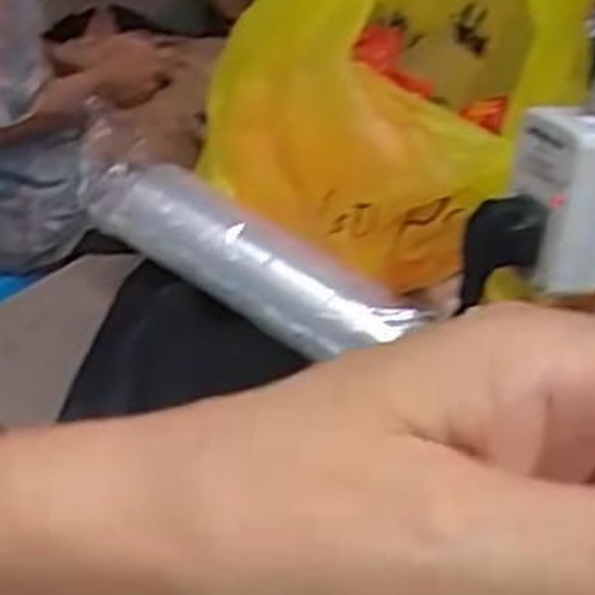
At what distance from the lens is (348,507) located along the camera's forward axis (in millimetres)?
157

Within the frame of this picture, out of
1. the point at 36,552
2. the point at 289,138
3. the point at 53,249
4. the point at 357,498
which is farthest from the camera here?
the point at 53,249

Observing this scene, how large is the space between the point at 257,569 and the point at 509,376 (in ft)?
0.176

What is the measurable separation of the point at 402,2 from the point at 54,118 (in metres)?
0.556

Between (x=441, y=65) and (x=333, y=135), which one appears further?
(x=441, y=65)

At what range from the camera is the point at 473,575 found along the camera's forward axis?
152mm

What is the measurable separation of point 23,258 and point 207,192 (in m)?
0.674

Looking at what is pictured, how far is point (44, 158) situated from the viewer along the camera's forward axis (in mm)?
1218

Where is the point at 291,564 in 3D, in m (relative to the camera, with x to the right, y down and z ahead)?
(-0.001, 0.044, 0.159)

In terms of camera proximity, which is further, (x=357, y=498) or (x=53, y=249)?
(x=53, y=249)

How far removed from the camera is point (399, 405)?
16.5cm

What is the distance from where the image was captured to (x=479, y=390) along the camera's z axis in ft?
0.549

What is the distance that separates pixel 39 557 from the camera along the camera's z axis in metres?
0.184

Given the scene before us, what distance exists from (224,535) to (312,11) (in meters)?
0.547

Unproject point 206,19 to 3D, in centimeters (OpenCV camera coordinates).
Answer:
(-23.8, -72.8, 251.4)

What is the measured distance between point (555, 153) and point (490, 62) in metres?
0.293

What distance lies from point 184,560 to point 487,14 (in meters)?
0.624

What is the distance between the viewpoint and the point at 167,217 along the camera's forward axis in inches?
27.31

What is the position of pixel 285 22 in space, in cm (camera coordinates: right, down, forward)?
(-0.9, -19.8, 69.5)

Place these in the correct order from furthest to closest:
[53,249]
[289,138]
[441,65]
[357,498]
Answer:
[53,249] > [441,65] > [289,138] > [357,498]

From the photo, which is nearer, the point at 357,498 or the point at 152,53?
the point at 357,498

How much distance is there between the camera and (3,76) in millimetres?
1101

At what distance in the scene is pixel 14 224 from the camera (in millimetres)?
1286
